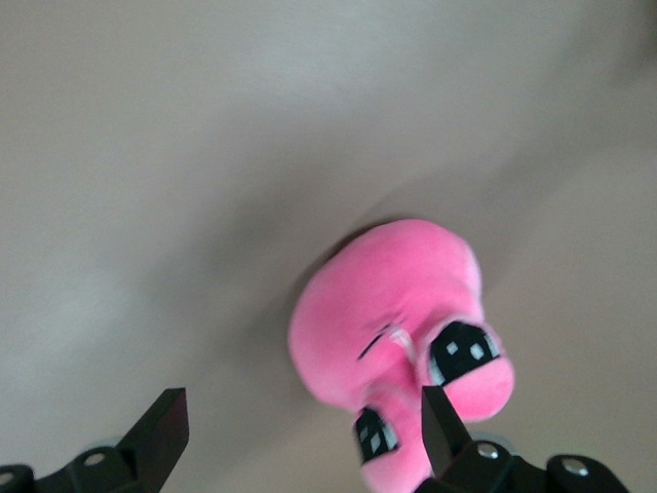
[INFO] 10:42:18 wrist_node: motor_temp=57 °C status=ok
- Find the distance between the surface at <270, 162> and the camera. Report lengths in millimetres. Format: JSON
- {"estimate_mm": 371}
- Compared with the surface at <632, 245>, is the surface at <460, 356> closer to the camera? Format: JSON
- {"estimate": true}
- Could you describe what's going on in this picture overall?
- A soft pink plush toy with black patches and pale square highlights lies on a plain, greyish surface. Two black gripper fingers reach in from the bottom corners, and the one on the right overlaps the toy in view. Soft shadows fall across the otherwise bare background.
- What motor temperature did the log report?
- The log reported a motor temperature of 57 °C.
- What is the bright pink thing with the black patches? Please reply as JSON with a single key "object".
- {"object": "pink plush toy"}
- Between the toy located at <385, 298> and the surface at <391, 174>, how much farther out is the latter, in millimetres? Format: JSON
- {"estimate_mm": 96}
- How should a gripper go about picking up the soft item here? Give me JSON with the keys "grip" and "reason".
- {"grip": "close gently around the thick, rounded body", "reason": "it is soft and squashes easily, so a light, steady squeeze should hold it without straining the seams"}
